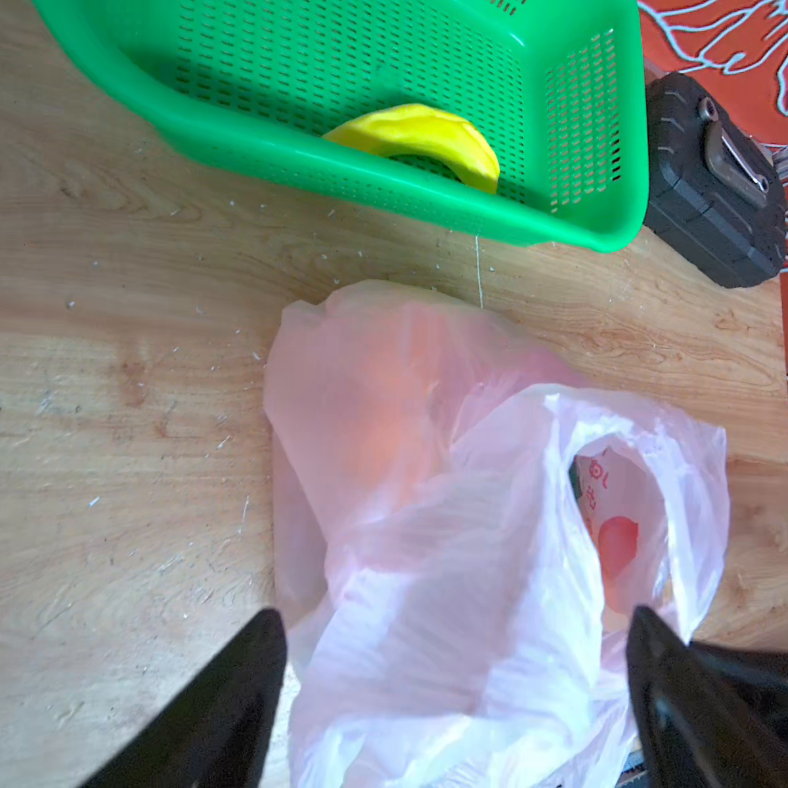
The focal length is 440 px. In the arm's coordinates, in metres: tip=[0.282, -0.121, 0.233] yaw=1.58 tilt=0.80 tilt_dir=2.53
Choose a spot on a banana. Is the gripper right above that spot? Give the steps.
Banana: pixel (418, 129)
Where the gripper would land: (269, 516)
Offset right in the picture ≈ 0.079 m
Offset up in the picture ≈ 0.252 m
Picture right, in the arm's axes = (cos(yaw), sin(yaw)) = (cos(1.58), sin(1.58)) = (-0.009, 1.000)
Picture up, in the arm's axes = (-sin(yaw), cos(yaw)) = (-1.000, -0.009)
Move = offset right × picture right + offset up × picture up = 0.079 × (-0.009, 1.000) + 0.252 × (-1.000, -0.009) = (-0.253, 0.077) m
New position = tip + move = (0.282, -0.121) + (-0.253, 0.077) = (0.029, -0.044) m
Distance to move = √((-0.253)² + 0.077²) = 0.264 m
Lined up (within 0.02 m)? 0.264 ≥ 0.02, so no
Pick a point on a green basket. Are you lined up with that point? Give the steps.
Green basket: pixel (243, 75)
Where the gripper would land: (269, 516)
Offset right in the picture ≈ -0.034 m
Offset up in the picture ≈ 0.267 m
Picture right, in the arm's axes = (cos(yaw), sin(yaw)) = (cos(1.58), sin(1.58)) = (-0.009, 1.000)
Picture up, in the arm's axes = (-sin(yaw), cos(yaw)) = (-1.000, -0.009)
Move = offset right × picture right + offset up × picture up = -0.034 × (-0.009, 1.000) + 0.267 × (-1.000, -0.009) = (-0.267, -0.036) m
New position = tip + move = (0.282, -0.121) + (-0.267, -0.036) = (0.015, -0.157) m
Distance to move = √((-0.267)² + (-0.036)²) = 0.269 m
Lined up (within 0.02 m)? 0.269 ≥ 0.02, so no
